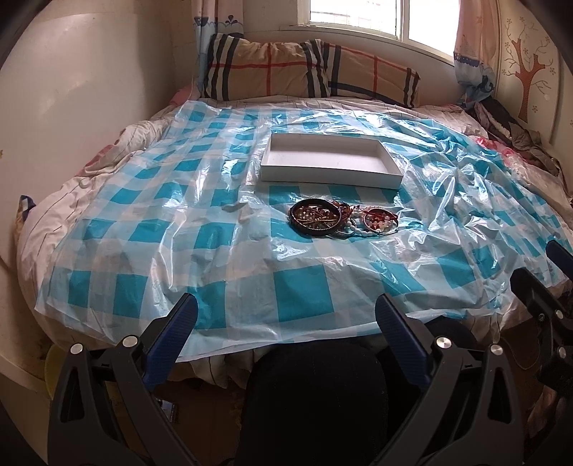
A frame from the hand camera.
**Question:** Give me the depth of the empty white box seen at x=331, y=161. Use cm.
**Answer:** 50

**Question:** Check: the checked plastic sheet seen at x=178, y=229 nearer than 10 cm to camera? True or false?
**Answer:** false

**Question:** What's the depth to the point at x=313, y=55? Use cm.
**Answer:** 86

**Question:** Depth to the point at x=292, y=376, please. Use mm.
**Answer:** 160

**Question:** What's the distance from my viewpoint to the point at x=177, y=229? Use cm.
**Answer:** 32

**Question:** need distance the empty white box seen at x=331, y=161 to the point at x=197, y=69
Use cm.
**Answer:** 95

